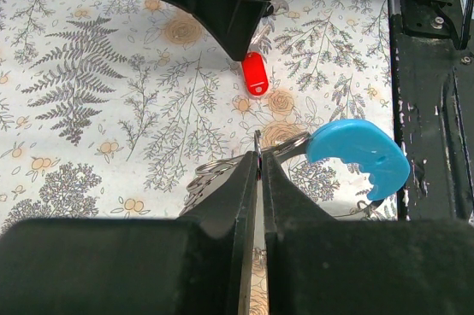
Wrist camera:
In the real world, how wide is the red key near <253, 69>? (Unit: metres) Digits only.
0.022

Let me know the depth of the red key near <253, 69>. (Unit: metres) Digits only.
0.331

